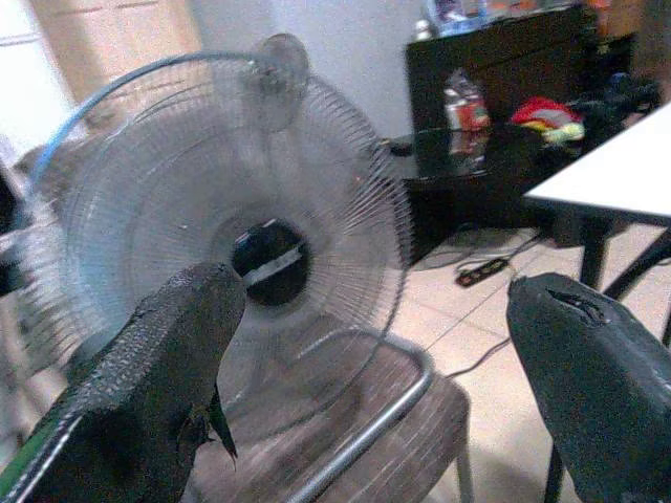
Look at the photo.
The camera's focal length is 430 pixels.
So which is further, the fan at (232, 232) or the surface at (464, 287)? the surface at (464, 287)
